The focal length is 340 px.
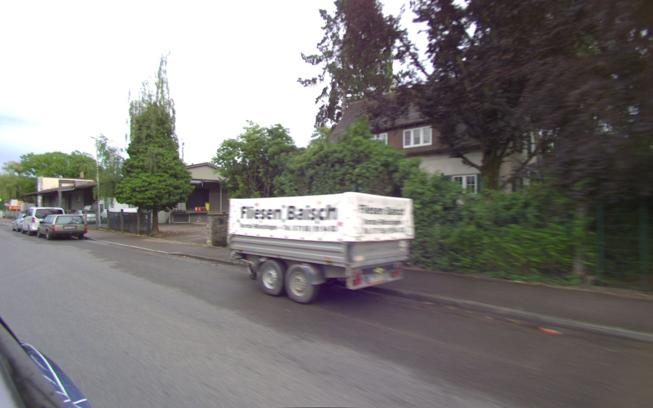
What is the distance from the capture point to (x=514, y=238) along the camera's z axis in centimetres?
700

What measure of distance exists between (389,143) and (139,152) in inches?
653

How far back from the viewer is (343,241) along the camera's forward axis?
4985mm

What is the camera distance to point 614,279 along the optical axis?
5990 millimetres

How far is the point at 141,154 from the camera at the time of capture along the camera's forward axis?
19960 millimetres

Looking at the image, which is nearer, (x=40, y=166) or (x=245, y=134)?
(x=245, y=134)

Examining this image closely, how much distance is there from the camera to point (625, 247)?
638cm

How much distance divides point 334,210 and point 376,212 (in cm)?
69

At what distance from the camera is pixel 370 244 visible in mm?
5142

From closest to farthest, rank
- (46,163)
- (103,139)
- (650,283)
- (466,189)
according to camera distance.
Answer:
(650,283) → (466,189) → (103,139) → (46,163)

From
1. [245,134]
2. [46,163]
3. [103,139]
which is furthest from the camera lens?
[46,163]

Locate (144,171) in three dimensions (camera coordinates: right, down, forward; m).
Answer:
(-10.40, -1.77, 19.94)

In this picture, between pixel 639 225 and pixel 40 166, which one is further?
pixel 40 166

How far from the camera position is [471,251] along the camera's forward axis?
7617mm

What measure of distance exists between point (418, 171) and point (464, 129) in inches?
218

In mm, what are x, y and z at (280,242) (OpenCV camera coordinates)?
(-717, 681, 5982)

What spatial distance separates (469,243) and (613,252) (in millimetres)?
2527

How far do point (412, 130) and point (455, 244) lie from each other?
1236 cm

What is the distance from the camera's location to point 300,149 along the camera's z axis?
569 inches

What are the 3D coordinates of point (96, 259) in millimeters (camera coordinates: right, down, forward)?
(-7504, 1831, 11301)

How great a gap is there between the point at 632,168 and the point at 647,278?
2038 millimetres

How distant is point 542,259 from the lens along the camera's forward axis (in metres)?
6.72
